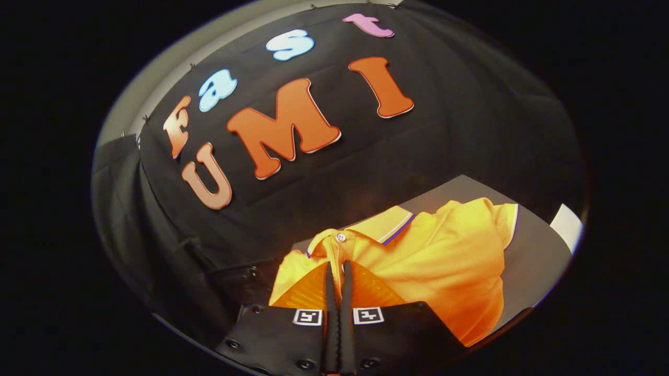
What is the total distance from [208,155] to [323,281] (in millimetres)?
859

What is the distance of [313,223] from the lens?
0.735 m

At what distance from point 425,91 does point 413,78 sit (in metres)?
0.083

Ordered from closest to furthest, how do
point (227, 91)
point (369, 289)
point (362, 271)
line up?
point (369, 289), point (362, 271), point (227, 91)

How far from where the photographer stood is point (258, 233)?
77.2cm

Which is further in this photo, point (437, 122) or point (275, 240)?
point (275, 240)

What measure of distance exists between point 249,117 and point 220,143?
19.6cm

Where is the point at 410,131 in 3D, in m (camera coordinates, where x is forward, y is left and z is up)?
(0.594, -0.283, 0.288)

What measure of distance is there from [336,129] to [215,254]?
43.71 inches

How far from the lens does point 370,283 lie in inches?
4.17

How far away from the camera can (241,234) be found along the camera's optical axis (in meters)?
0.785

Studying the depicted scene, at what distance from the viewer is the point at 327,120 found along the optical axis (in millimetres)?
588

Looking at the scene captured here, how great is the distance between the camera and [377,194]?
0.682 metres

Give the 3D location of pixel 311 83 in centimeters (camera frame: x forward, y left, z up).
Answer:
(53.5, 10.8, 50.7)

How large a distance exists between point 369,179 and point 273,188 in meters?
0.399

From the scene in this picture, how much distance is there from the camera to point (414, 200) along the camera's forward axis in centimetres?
27.9

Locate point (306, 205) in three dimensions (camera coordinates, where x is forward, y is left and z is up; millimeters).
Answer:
(706, 138, -51)

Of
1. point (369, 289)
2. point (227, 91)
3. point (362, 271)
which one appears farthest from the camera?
point (227, 91)

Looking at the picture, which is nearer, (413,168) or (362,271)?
(362,271)

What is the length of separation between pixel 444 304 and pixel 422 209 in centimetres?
17.3

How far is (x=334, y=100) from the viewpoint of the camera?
1.839ft

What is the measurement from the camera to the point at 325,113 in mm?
579
